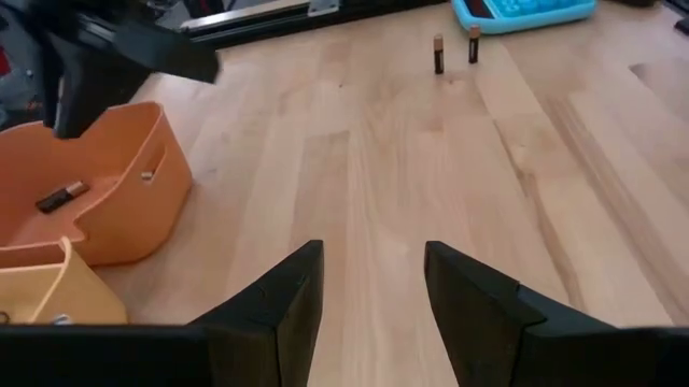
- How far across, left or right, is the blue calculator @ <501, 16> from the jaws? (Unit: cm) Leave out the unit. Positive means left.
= -17.5
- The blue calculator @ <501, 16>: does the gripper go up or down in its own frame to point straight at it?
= up
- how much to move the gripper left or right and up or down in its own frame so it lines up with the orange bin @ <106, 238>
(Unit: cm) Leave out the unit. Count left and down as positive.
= (19.6, 6.4)
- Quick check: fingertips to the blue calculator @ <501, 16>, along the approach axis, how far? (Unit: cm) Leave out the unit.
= 37.4
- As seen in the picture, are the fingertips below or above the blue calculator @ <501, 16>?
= below
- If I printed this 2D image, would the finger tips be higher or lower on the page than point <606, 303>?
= higher
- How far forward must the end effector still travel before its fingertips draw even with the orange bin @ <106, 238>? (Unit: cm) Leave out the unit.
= 14.1
